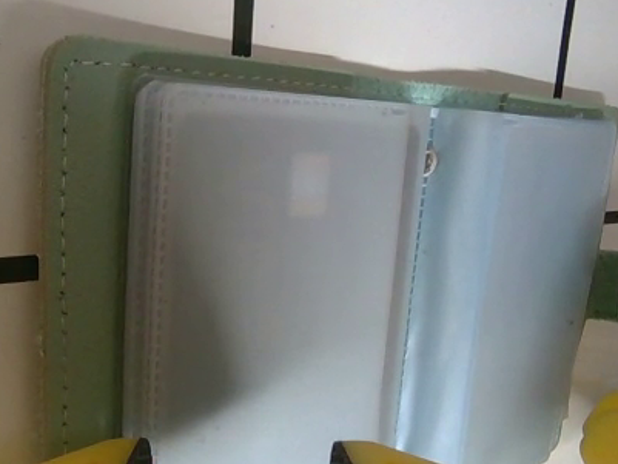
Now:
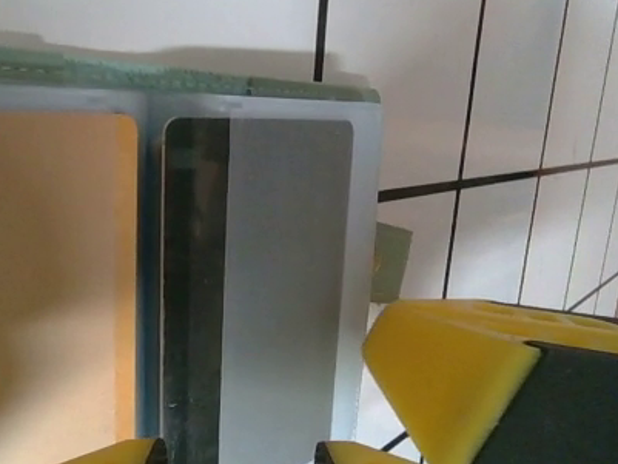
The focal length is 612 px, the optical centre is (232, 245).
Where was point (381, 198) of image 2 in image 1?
[607, 219]
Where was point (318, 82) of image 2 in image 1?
[559, 99]
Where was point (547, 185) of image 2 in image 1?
out of view
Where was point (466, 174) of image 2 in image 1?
out of view
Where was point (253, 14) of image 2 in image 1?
[503, 35]
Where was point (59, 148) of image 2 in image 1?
[350, 154]
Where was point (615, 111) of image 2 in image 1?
out of view
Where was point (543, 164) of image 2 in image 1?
out of view
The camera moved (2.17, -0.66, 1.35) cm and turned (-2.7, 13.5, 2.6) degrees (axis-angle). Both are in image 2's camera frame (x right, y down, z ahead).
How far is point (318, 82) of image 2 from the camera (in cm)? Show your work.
Same point in image 1: (559, 99)
Lens distortion: small
Corrected for the turn = (559, 99) rotated by (2.7, -13.5, -2.6) degrees = (388, 72)
Disparity in x = 388 - 318 = 70 px
Pixels from centre = 388 - 232 = 156 px
Depth = (focal length * move right - pixels from centre * move ahead) / disparity = (612 * 2.17 - 156 * 1.35) / 70 = (1328.04 - 210.6) / 70 = 1117.44 / 70 = 16.0 cm
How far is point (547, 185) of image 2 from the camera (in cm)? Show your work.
Same point in image 1: out of view, so can't triangulate
Estimated depth: about 32.4 cm
